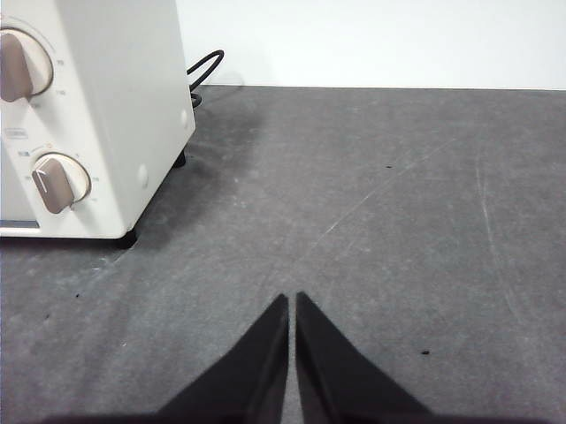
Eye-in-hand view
Say how much deeper point (208, 156) sits than point (513, 374). (Unit: centimetres) A rough figure will do. Answer: 24
What distance separates point (240, 91) from the camera in centimetres? A rough figure will do. Answer: 67
From where this photo was taken, how far away is point (204, 381) in centimetres? A rough figure will do. Answer: 8
